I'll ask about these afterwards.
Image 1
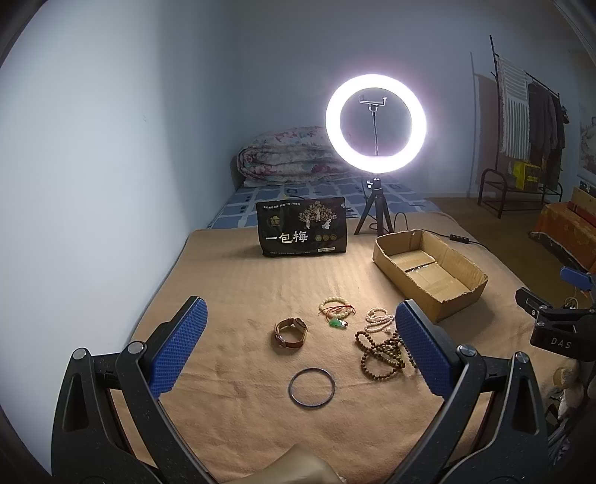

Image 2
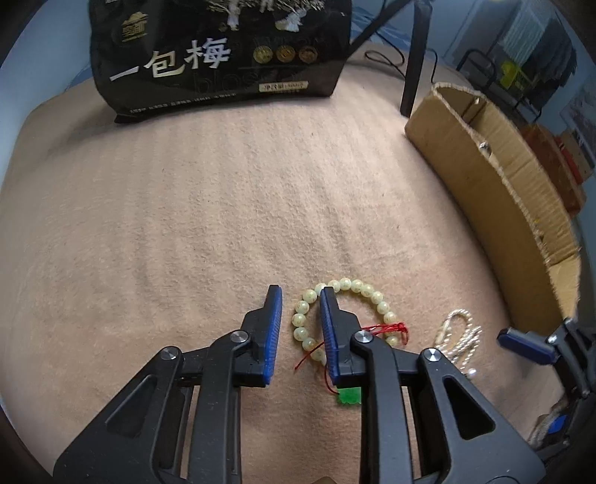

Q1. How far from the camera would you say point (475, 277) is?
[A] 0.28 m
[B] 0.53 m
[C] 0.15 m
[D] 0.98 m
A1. [C] 0.15 m

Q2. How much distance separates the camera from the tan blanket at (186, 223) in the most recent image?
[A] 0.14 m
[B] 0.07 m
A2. [A] 0.14 m

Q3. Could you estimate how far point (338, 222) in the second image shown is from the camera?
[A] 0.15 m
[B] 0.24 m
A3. [A] 0.15 m

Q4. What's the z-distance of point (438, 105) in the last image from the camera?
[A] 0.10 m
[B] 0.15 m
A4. [B] 0.15 m

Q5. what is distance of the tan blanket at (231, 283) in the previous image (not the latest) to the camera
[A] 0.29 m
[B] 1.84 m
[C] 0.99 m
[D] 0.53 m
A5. [D] 0.53 m

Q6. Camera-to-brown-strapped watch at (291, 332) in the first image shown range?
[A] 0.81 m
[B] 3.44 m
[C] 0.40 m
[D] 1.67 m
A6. [C] 0.40 m

